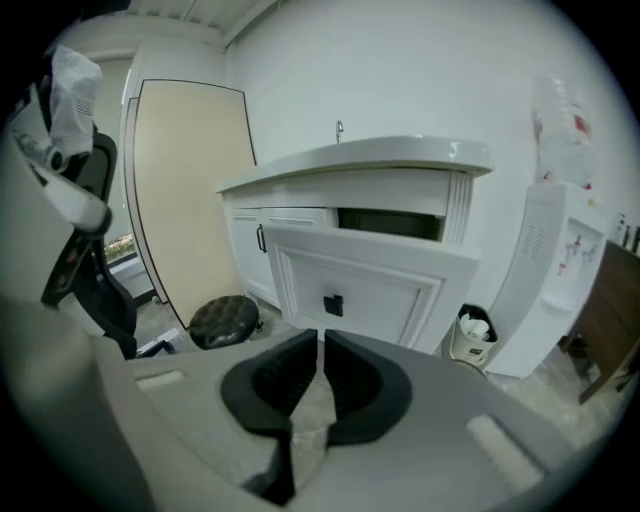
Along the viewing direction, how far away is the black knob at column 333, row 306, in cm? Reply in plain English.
In camera coordinates, the black knob at column 333, row 306 has a depth of 20.4 centimeters.

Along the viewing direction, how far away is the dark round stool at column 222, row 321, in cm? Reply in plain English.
In camera coordinates, the dark round stool at column 222, row 321 has a depth of 54.8 centimeters.

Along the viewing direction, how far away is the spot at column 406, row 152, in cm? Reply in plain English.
In camera coordinates, the spot at column 406, row 152 has a depth of 21.6 centimeters.

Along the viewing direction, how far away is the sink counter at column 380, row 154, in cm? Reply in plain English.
In camera coordinates, the sink counter at column 380, row 154 has a depth of 24.1 centimeters.

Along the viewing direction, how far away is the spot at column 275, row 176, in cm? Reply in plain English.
In camera coordinates, the spot at column 275, row 176 has a depth of 40.9 centimeters.

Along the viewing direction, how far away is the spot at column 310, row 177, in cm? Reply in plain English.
In camera coordinates, the spot at column 310, row 177 has a depth of 38.7 centimeters.

